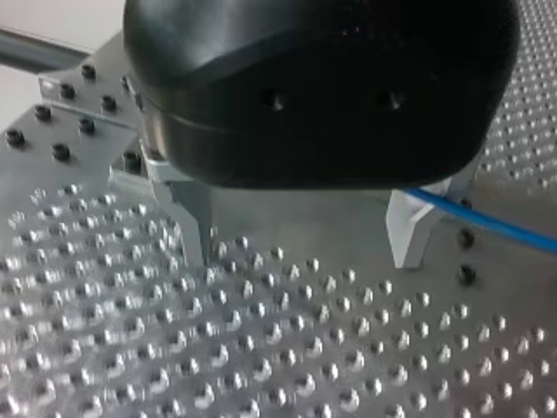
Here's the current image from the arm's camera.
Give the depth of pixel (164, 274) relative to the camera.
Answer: About 26.2 cm.
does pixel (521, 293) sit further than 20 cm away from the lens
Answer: Yes.
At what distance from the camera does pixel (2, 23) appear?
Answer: About 179.4 cm.
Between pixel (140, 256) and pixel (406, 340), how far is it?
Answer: About 13.8 cm.
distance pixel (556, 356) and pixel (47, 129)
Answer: About 31.5 cm.
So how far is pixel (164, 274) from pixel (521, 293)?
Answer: About 19.4 cm.
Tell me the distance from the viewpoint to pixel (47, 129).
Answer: About 33.0 cm.
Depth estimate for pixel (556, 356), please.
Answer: About 26.8 cm.
